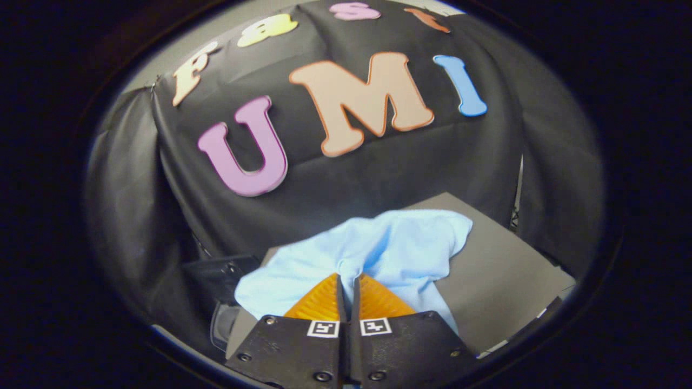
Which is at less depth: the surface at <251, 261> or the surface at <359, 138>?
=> The surface at <251, 261>
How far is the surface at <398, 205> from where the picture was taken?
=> 52.3 centimetres
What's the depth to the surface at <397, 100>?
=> 38.0 centimetres
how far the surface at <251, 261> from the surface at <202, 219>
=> 38.5 centimetres
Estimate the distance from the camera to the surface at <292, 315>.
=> 7.4 centimetres
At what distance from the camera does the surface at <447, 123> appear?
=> 42.0 centimetres
